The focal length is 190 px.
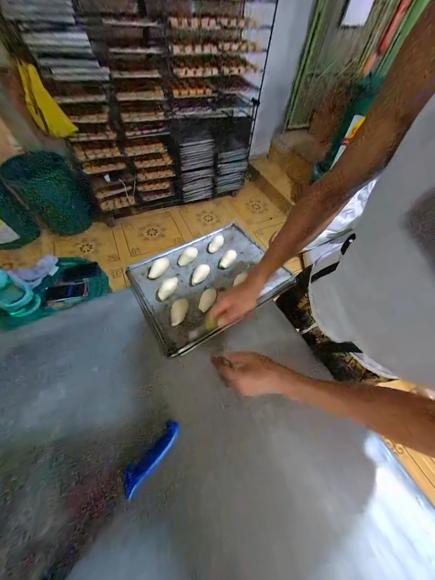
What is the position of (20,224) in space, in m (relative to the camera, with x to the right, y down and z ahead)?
(-1.517, -0.509, 1.492)

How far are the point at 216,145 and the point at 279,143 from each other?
872 millimetres

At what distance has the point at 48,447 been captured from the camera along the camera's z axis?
1.387ft

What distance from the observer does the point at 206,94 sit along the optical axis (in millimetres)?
1450

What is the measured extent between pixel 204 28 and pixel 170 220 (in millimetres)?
1191

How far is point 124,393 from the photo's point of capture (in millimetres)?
531

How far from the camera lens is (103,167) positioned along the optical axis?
57.14 inches

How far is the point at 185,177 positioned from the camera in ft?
5.638

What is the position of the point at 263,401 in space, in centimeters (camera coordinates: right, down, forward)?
(12.9, 31.7, 54.9)

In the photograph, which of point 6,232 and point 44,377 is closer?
point 44,377

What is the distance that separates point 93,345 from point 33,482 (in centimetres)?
27.9

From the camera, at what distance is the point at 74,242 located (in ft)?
5.853

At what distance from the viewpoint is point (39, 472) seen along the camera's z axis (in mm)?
398

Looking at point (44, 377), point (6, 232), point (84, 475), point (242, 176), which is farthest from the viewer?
point (242, 176)

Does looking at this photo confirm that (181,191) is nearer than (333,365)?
No

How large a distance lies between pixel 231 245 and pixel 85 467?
70.2 centimetres

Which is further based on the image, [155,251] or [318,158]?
[318,158]

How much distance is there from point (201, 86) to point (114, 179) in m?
0.923

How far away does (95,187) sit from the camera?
1.549 metres

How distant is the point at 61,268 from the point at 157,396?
83.6cm

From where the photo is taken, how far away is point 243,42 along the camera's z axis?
50.22 inches

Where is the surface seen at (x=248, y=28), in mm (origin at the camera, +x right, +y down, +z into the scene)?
(215, -1815, 1341)

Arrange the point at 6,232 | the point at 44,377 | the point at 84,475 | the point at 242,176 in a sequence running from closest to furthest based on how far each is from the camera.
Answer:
1. the point at 84,475
2. the point at 44,377
3. the point at 6,232
4. the point at 242,176
